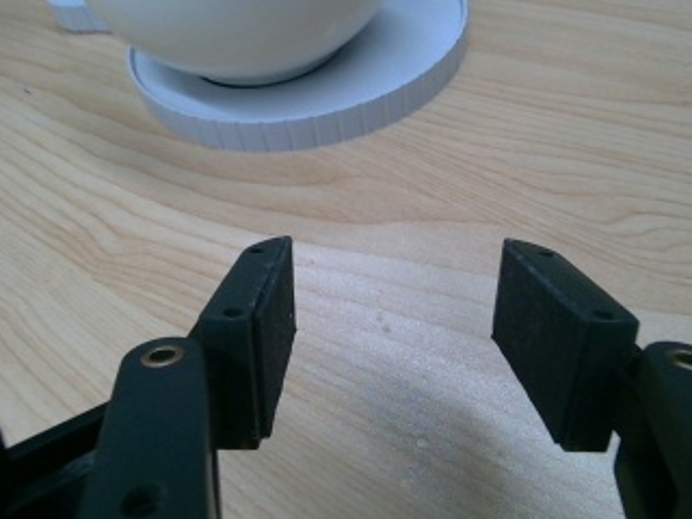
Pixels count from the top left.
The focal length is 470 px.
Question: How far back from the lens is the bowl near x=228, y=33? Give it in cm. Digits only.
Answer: 16

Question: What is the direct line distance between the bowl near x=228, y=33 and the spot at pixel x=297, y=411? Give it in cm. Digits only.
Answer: 12

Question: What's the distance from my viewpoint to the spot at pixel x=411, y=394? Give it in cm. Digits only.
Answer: 13

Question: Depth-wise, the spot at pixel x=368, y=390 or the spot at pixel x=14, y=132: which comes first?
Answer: spot at pixel x=368, y=390

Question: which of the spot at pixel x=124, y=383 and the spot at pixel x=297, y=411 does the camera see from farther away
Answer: spot at pixel x=297, y=411

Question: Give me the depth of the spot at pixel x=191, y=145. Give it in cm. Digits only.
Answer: 21

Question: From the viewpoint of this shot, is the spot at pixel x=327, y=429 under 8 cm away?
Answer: no

